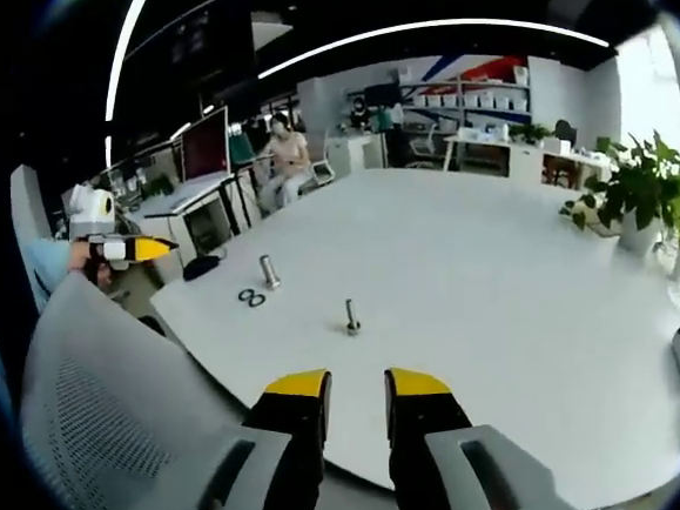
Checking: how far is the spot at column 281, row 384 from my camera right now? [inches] 3.5 inches.
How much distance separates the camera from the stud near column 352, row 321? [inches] 13.2 inches.
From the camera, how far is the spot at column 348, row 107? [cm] 551.8 centimetres.
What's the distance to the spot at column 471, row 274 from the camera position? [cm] 40.2 centimetres.
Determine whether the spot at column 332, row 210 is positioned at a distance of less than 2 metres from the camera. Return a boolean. True
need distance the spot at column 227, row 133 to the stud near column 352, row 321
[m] 0.725 metres.
